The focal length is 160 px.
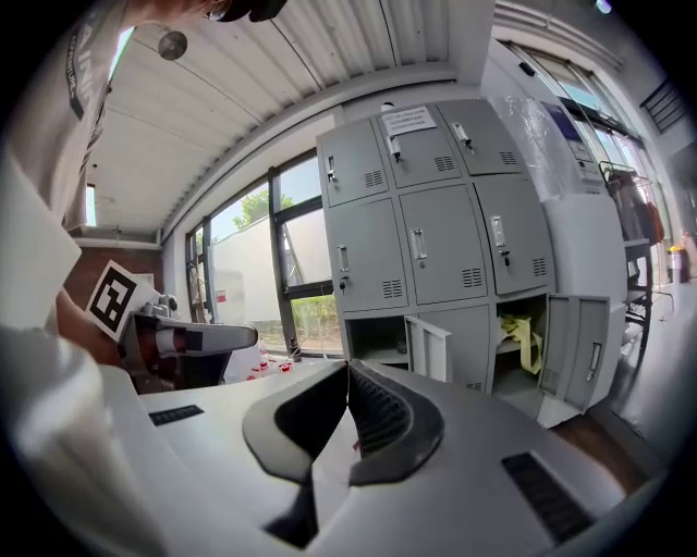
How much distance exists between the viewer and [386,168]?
1.910 feet

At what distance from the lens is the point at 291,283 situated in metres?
1.63

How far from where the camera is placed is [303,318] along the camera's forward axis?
162.4 centimetres

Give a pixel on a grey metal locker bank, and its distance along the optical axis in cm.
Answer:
(436, 219), 53.4 cm

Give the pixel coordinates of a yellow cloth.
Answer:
(525, 325)

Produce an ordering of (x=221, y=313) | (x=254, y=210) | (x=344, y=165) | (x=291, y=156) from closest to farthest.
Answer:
(x=344, y=165) → (x=221, y=313) → (x=291, y=156) → (x=254, y=210)

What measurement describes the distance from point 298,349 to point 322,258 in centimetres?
96.6

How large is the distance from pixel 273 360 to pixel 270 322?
20.94 inches

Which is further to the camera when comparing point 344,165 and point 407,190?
point 344,165

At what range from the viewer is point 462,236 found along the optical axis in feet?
1.66

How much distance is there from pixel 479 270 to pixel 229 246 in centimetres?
268.2

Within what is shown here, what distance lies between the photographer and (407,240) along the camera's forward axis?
57.1 cm

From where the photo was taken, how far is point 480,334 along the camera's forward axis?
0.49 meters

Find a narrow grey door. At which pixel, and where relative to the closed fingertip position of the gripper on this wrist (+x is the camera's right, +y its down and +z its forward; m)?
(435,347), offset (0.233, 0.129, 0.289)

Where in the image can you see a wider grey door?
(577, 351)

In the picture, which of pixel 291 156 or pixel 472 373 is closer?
pixel 472 373

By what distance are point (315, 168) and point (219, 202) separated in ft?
5.52

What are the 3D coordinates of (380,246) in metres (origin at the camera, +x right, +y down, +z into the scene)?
(0.112, -0.124, 0.603)

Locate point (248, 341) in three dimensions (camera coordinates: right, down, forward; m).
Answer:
(-0.114, 0.069, 0.162)

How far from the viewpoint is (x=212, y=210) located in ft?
6.91

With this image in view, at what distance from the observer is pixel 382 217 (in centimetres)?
59.7
